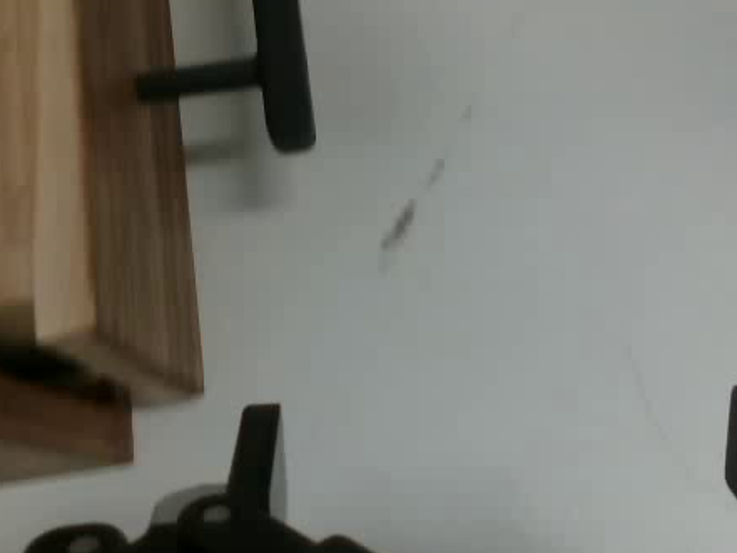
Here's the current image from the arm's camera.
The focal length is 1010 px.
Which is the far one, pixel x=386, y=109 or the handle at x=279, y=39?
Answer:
pixel x=386, y=109
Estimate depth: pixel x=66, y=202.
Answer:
roughly 10.1 inches
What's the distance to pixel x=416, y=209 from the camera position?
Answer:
roughly 14.4 inches
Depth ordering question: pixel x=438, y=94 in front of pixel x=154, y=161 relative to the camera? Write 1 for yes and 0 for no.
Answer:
0
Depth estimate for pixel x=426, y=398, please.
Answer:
roughly 13.6 inches
